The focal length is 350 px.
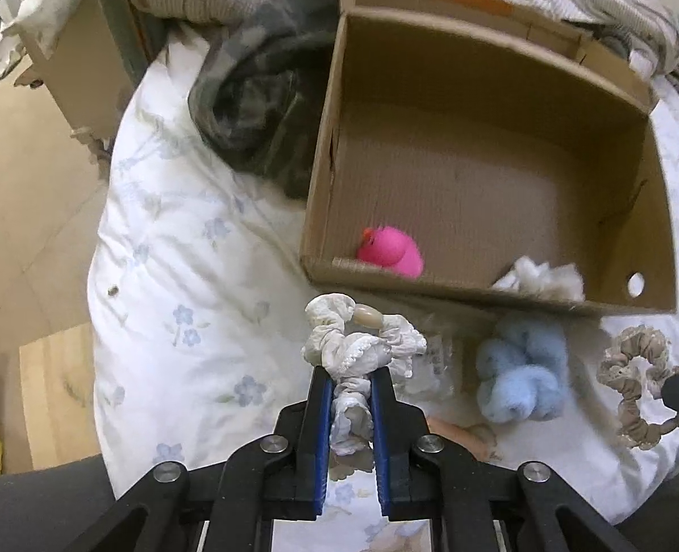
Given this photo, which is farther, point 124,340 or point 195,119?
point 195,119

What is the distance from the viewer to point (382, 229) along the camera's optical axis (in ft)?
0.79

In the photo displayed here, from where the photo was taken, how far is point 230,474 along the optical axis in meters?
0.07

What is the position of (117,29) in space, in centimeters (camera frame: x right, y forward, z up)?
(-33.2, 34.3, 36.7)

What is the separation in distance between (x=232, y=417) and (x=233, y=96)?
27.2cm

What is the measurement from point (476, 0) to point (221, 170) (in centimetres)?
34.8

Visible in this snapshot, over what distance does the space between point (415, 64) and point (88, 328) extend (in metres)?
0.70

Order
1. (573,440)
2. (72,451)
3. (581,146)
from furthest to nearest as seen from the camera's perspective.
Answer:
(72,451) → (581,146) → (573,440)

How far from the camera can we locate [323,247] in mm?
271

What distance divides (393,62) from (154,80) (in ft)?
1.05

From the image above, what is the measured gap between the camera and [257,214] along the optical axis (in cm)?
27.7

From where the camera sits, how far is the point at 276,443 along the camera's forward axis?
0.08m

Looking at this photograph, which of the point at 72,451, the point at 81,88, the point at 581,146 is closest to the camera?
the point at 581,146

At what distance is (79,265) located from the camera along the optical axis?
77.6cm

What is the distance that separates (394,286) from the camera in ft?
0.69

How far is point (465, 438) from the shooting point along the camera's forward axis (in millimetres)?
215

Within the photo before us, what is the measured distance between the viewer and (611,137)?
0.25 m

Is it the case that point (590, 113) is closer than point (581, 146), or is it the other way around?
point (590, 113)

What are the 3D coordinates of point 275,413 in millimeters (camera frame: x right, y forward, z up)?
(-44, 222, -92)

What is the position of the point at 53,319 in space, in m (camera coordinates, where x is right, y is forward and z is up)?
(-0.792, 0.724, -0.113)

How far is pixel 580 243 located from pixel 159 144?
43.2 centimetres

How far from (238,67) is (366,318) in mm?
260
